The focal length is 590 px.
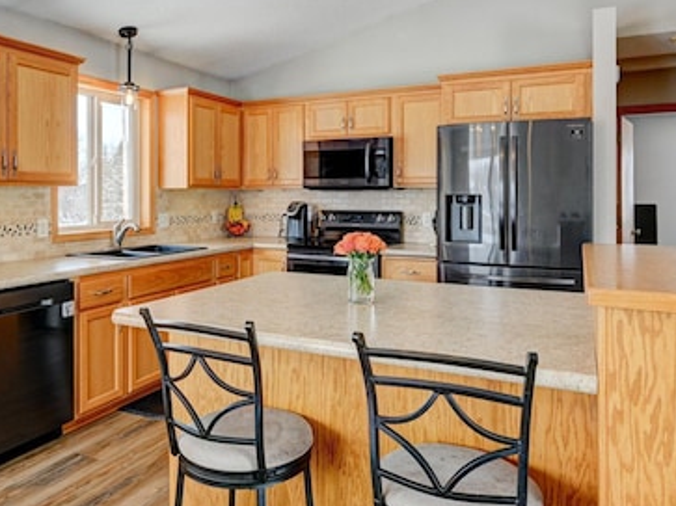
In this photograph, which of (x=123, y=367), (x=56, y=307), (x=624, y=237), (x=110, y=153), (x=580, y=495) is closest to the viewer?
(x=580, y=495)

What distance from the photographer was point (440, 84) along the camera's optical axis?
429cm

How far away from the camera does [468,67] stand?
455 cm

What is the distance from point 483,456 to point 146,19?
11.3 ft

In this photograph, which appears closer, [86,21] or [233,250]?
[86,21]

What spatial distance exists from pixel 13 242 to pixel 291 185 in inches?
88.1

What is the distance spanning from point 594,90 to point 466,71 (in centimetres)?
95

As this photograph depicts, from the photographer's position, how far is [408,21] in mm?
4689

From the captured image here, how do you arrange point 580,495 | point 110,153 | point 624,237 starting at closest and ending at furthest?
1. point 580,495
2. point 110,153
3. point 624,237

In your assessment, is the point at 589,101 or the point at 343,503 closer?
the point at 343,503

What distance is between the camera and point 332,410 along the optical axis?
1.96 meters

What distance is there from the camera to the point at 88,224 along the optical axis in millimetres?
4028

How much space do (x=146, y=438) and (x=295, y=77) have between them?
3.21m

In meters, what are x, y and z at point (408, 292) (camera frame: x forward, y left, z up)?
(2.36, -0.27, -0.15)

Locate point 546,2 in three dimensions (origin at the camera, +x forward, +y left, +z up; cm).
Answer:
(428, -150, 182)

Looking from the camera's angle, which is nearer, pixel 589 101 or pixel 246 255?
pixel 589 101

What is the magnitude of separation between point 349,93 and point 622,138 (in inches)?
83.5

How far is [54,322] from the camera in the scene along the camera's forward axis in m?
2.95

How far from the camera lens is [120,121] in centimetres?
427

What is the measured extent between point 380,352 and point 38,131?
2614mm

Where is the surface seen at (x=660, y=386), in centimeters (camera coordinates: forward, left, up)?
(130, -65, -26)

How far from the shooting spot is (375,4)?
443 cm

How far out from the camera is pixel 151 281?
362 centimetres
